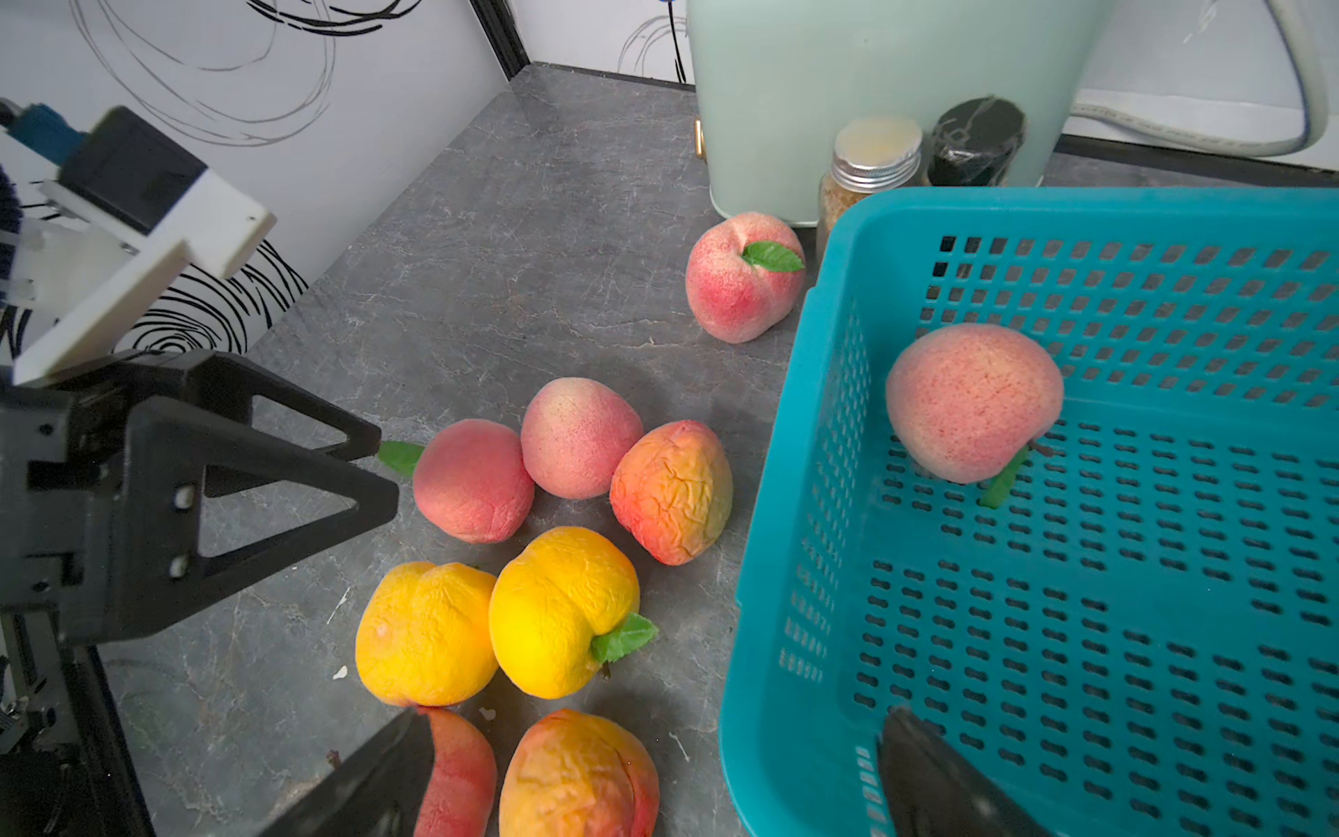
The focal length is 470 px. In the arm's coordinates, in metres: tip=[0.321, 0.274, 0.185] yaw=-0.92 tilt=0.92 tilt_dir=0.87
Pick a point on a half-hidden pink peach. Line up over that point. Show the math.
Half-hidden pink peach: at (457, 775)
Spot straight below the gripper: (718, 668)
Error right in the picture ≈ -0.134 m
Error up in the picture ≈ -0.047 m
Picture right, in the arm's axes = (cos(yaw), sin(yaw)) = (cos(-0.92), sin(-0.92)) = (0.606, -0.796)
Picture up, in the arm's axes = (-sin(yaw), cos(yaw)) = (0.796, 0.606)
Move = error right * picture right + error up * picture up = -0.134 * (0.606, -0.796) + (-0.047) * (0.796, 0.606) = (-0.119, 0.078) m
Goal = tip + move = (0.321, 0.274) + (-0.119, 0.078) = (0.202, 0.352) m
Distance to move = sqrt((-0.119)^2 + 0.078^2) = 0.142 m
Already lined up (within 0.02 m)? 0.142 >= 0.02, so no
